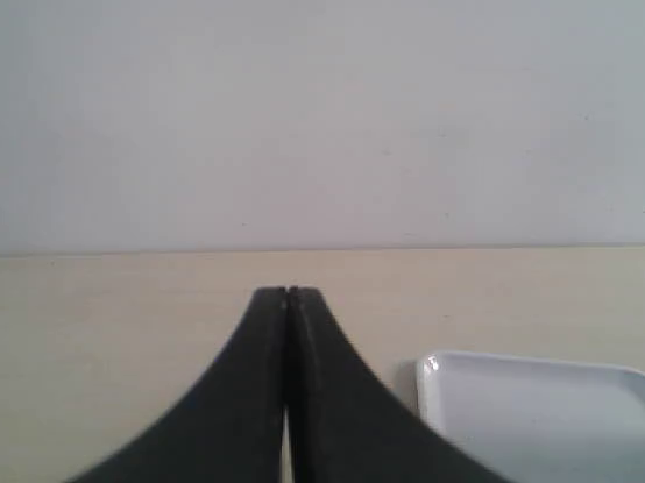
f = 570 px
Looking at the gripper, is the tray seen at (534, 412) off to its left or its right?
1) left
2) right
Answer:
2
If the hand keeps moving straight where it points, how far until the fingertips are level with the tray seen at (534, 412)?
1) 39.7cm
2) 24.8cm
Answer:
2
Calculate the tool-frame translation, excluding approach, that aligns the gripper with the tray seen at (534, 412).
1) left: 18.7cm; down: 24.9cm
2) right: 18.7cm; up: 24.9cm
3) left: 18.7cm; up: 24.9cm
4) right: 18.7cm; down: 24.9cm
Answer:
4
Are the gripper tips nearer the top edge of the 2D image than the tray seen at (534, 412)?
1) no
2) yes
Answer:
2
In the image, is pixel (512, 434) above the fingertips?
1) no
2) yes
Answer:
1
